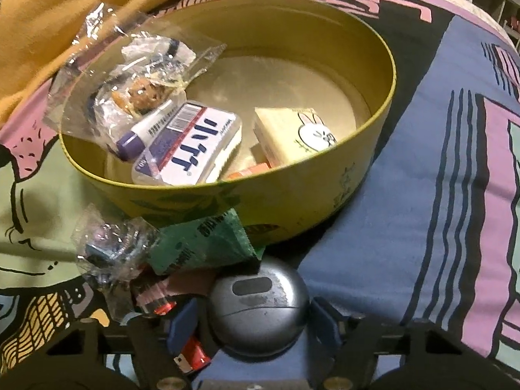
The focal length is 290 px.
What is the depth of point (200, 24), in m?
0.260
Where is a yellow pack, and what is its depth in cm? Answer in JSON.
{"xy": [293, 133], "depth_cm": 19.1}
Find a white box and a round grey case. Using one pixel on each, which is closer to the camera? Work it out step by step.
White box: at (190, 146), depth ≈ 20.1 cm
Round grey case: at (259, 312), depth ≈ 15.5 cm
Comparison: 15.5 < 20.1
Closer to the camera: round grey case
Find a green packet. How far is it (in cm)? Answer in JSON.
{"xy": [202, 244], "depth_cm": 15.0}
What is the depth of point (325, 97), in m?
0.255
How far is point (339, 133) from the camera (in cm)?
23.3
